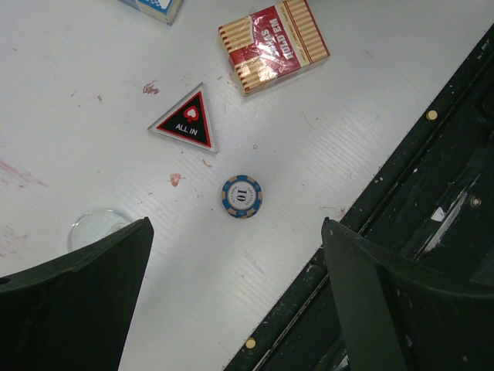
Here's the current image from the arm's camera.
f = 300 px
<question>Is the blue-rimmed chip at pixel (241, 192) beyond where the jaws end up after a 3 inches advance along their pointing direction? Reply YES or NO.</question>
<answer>YES</answer>
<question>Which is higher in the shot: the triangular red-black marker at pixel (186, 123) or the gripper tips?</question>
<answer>The triangular red-black marker at pixel (186, 123)</answer>
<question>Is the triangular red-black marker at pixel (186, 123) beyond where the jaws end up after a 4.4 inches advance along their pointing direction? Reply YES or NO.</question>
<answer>YES</answer>
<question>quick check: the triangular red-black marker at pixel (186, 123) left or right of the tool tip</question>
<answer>Left</answer>
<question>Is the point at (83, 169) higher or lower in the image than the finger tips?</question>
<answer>Higher</answer>
